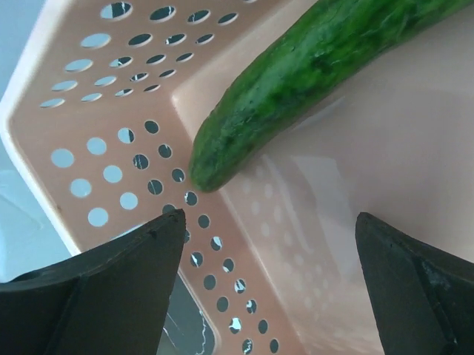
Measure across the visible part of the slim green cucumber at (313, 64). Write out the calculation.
Real size ≈ 2.5 cm
Edges: (288, 30), (332, 89)
Size in pixels = √((332 − 288)² + (89 − 30)²) = 74 px
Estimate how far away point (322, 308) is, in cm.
18.9
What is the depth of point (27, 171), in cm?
12.8
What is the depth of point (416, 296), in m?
0.086
